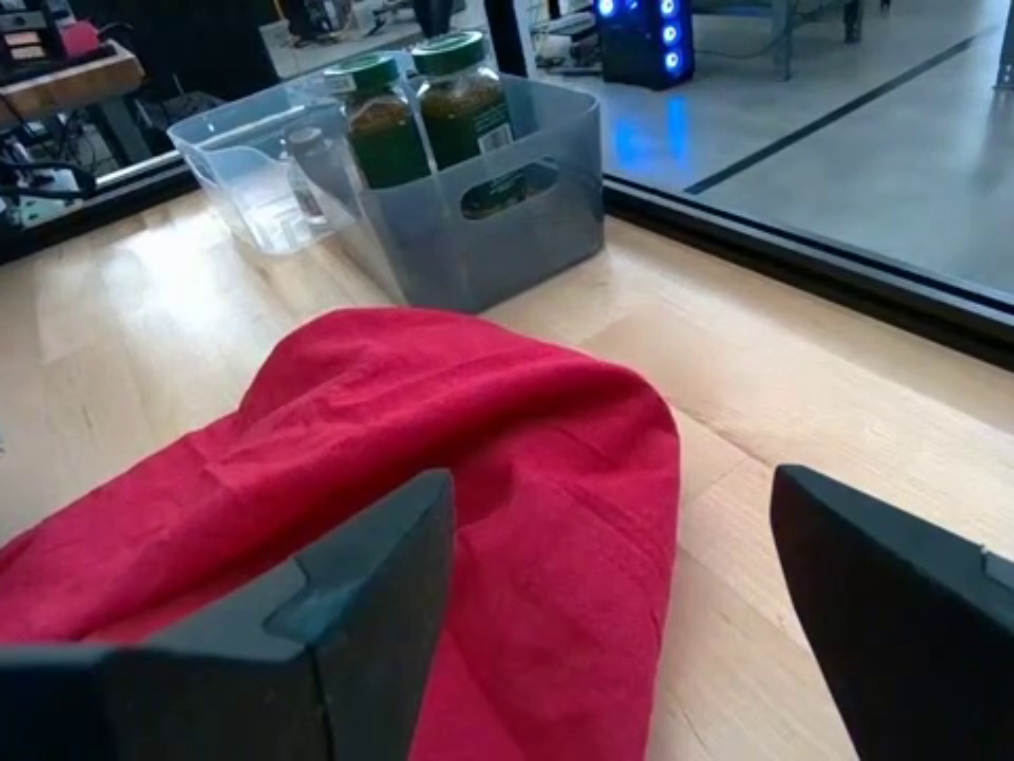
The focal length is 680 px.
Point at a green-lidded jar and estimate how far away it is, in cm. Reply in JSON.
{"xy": [362, 77], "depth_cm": 41.4}
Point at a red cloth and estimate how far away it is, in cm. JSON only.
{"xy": [573, 415], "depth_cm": 21.7}
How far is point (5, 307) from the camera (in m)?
0.518
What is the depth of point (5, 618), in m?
0.234
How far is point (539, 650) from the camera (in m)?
0.182
